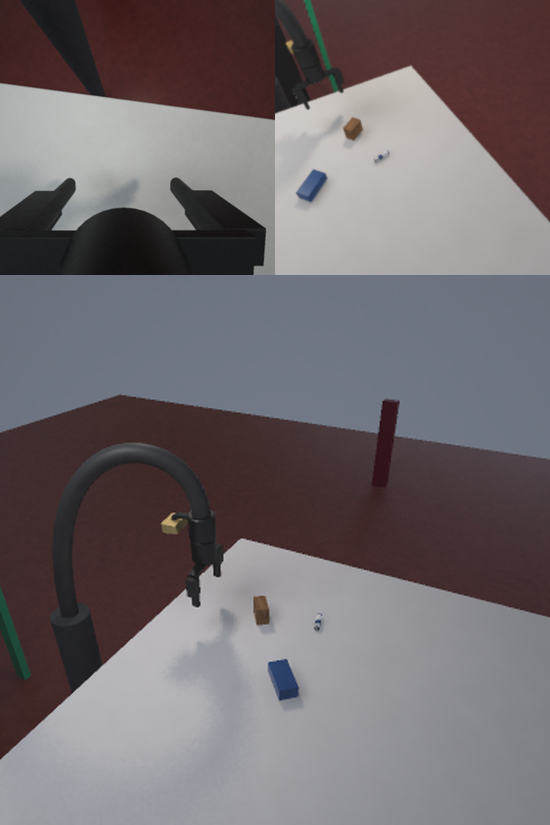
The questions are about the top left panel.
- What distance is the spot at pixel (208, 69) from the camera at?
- About 1.231 m.
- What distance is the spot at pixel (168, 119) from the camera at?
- About 0.241 m.
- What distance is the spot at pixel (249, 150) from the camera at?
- About 0.266 m.
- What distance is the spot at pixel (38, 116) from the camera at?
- About 0.207 m.
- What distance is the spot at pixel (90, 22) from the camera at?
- About 1.059 m.
